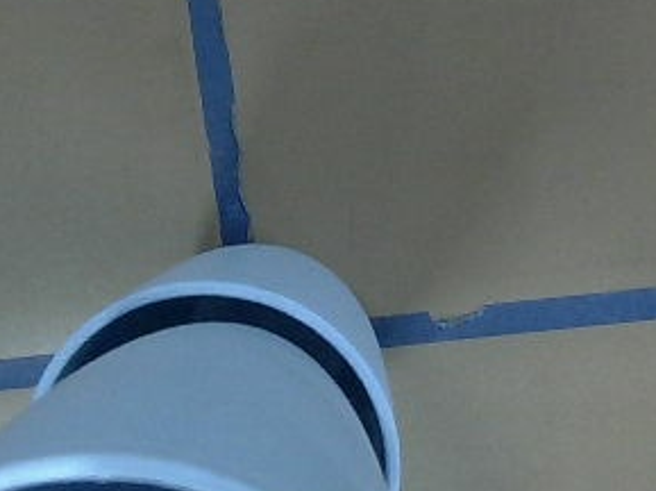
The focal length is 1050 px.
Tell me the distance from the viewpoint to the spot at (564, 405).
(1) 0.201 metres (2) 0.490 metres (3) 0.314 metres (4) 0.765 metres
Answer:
3
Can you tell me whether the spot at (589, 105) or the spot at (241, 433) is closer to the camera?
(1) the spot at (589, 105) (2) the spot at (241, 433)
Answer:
2
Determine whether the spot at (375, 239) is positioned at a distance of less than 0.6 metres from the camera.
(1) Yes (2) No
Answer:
1
